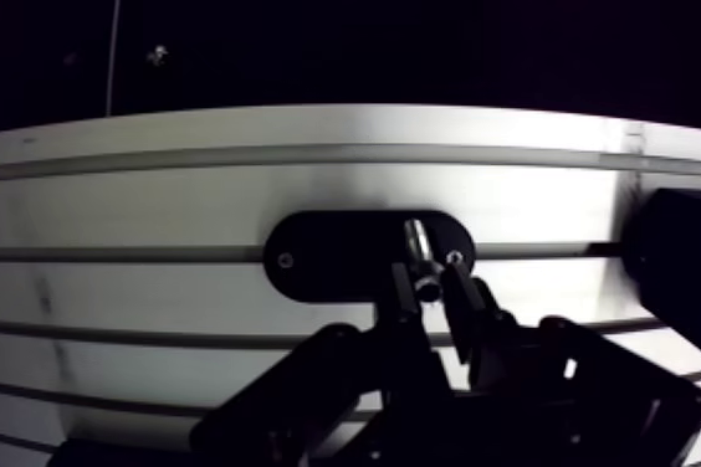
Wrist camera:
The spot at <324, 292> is 0.6 inches above the tabletop.
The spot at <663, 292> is 1.1 inches above the tabletop.
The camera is 9.2 inches above the tabletop.
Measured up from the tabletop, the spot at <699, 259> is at 2.0 inches.
